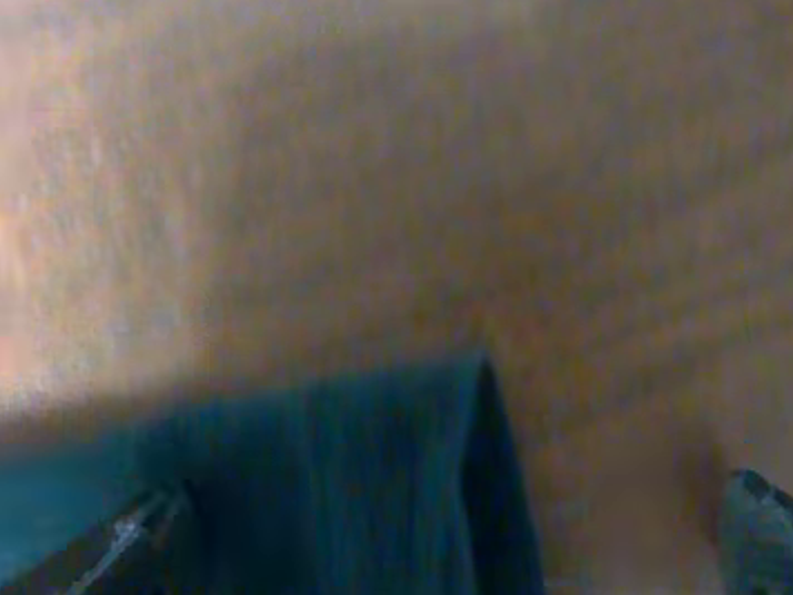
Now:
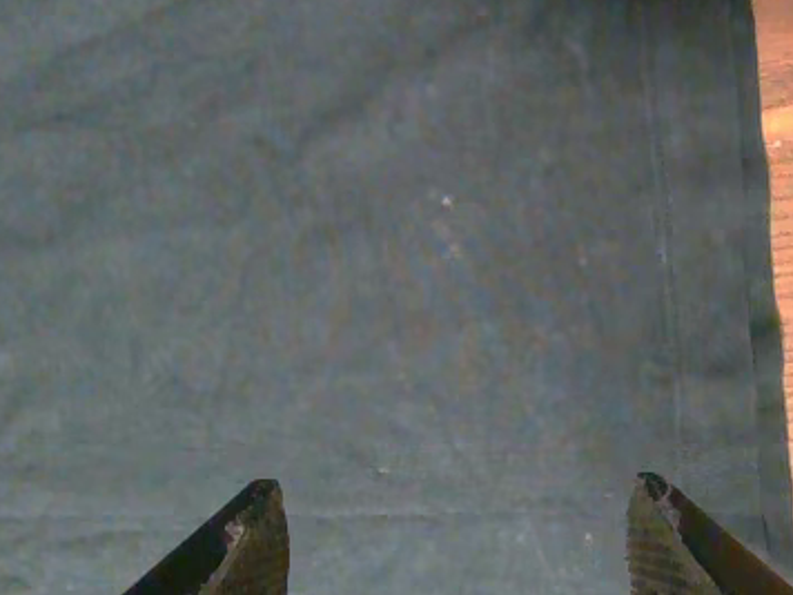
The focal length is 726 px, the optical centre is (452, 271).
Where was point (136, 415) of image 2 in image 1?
out of view
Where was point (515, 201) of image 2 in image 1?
out of view
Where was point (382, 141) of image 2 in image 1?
out of view
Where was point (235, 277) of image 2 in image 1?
out of view
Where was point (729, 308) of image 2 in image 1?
out of view
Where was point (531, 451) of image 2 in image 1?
out of view
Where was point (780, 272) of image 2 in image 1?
out of view
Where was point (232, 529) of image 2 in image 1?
on the gripper
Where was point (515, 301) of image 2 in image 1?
out of view
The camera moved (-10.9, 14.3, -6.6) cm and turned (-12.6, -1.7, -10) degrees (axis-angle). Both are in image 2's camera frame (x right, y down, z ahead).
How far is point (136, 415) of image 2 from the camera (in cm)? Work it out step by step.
Match in image 1: out of view, so can't triangulate
Depth by eye ≈ 23.8 cm
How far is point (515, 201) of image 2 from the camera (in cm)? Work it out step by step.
Match in image 1: out of view, so can't triangulate
Depth by eye ≈ 20.8 cm
